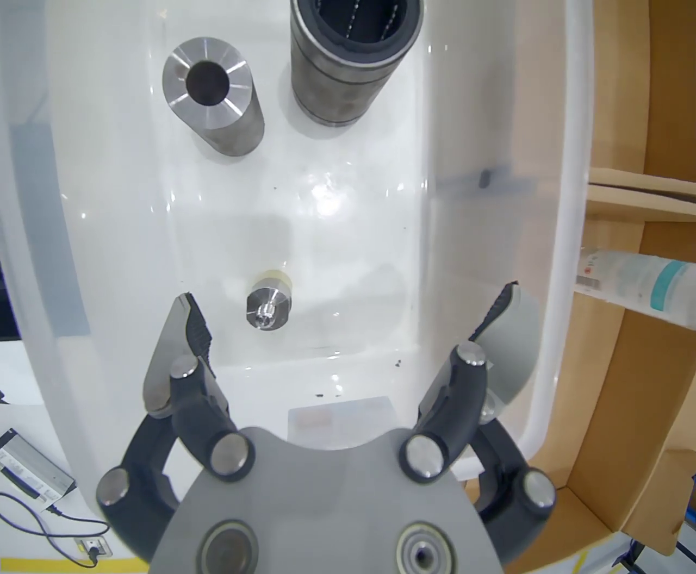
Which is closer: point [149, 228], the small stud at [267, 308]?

The small stud at [267, 308]

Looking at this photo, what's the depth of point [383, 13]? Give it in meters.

0.101 meters

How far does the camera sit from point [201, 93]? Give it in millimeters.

110 millimeters

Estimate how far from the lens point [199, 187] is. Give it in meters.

0.160 meters

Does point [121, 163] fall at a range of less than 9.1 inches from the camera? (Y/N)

Y

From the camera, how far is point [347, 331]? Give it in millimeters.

197 millimeters

